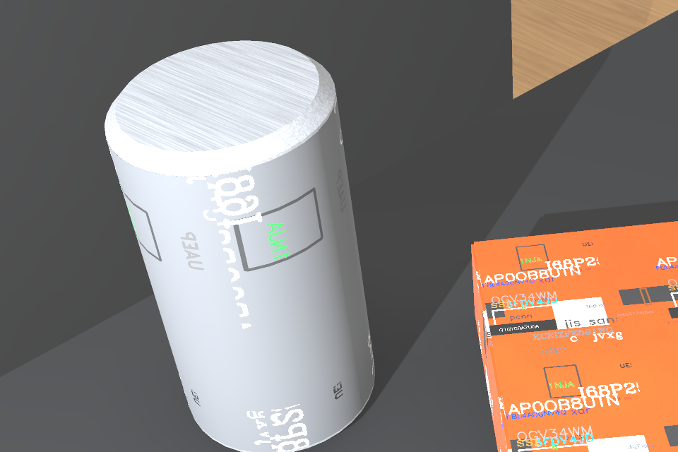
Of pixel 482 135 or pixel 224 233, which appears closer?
pixel 224 233

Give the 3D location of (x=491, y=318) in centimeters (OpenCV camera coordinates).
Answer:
(4.9, 2.9, 33.7)

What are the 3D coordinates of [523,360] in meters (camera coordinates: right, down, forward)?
(0.056, 0.041, 0.322)

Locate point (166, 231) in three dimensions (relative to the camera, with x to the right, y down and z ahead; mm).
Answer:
(-48, 1, 292)

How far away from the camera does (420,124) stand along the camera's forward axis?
3.148 ft

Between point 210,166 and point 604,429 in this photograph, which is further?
point 604,429

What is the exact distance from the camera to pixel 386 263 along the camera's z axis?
418 millimetres

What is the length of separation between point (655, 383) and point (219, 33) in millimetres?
542

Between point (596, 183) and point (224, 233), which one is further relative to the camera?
point (596, 183)

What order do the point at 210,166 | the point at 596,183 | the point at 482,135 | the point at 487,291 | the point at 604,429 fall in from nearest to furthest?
1. the point at 210,166
2. the point at 604,429
3. the point at 487,291
4. the point at 596,183
5. the point at 482,135

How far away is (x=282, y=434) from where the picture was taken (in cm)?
33.9

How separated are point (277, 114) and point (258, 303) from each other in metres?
0.056

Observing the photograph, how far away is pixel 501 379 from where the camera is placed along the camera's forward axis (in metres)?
0.317

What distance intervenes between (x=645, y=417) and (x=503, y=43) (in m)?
0.716

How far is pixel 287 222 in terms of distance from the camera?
0.951 ft

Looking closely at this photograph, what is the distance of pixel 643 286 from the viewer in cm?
34.0

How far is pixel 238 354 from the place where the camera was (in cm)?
31.6

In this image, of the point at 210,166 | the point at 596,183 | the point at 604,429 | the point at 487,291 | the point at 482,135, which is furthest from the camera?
the point at 482,135

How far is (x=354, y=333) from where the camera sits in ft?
1.099

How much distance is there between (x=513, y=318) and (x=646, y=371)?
0.045 meters

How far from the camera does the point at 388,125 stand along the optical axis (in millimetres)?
935

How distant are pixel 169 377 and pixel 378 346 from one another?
77mm

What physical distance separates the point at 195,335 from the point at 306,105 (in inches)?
3.15
